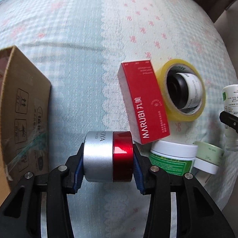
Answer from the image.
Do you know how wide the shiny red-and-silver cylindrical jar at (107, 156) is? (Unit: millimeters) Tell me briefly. About 42 mm across.
